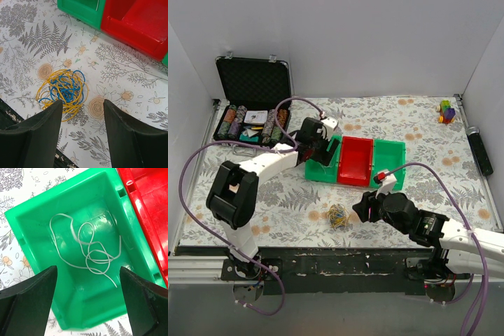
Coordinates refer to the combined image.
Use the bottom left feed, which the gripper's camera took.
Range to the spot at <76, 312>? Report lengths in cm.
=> 18.0cm
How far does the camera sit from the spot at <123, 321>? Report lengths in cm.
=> 22.5cm
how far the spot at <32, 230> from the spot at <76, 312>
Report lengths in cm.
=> 11.9cm
